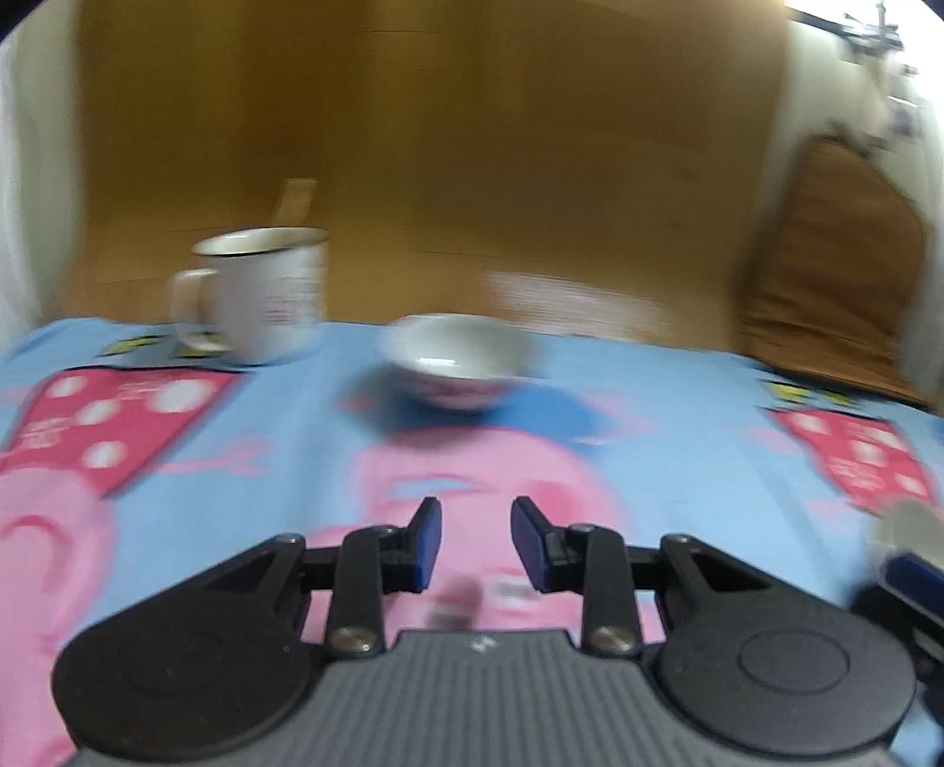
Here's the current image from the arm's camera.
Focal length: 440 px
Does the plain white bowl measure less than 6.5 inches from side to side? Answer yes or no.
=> Yes
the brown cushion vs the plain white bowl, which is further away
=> brown cushion
